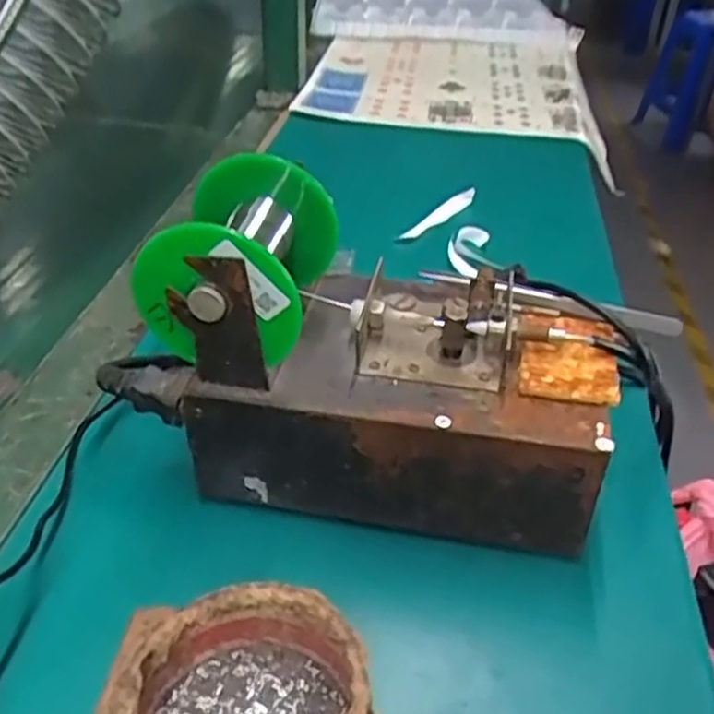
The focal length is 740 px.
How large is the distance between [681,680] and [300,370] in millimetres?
197

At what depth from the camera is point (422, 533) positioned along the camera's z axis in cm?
33.9

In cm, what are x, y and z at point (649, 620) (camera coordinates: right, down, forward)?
(12.5, 11.2, 31.4)

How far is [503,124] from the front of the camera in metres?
0.886

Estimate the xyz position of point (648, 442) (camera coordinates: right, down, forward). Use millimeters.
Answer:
(156, 46, 395)

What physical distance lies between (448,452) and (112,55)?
4.743 ft

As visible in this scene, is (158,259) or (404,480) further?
(404,480)

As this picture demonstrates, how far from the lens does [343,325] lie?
13.82 inches

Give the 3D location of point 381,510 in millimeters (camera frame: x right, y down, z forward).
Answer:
(11, 69, 334)

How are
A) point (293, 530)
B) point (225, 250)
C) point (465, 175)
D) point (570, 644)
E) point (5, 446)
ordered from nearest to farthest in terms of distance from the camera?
point (225, 250)
point (570, 644)
point (293, 530)
point (5, 446)
point (465, 175)

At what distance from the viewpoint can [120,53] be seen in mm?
1485

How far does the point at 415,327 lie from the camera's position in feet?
1.135

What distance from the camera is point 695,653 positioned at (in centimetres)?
29.7

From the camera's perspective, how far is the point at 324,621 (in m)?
0.260

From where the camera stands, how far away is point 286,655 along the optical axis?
287 millimetres

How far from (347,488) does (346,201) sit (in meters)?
0.516

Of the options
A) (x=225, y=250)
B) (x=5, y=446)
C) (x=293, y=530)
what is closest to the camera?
(x=225, y=250)

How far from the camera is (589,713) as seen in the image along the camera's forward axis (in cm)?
27.9

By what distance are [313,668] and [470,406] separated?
12.0cm

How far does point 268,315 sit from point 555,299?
14.7 cm

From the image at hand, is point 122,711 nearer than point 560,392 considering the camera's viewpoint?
Yes

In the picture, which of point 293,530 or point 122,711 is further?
point 293,530

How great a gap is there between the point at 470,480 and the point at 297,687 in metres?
0.106
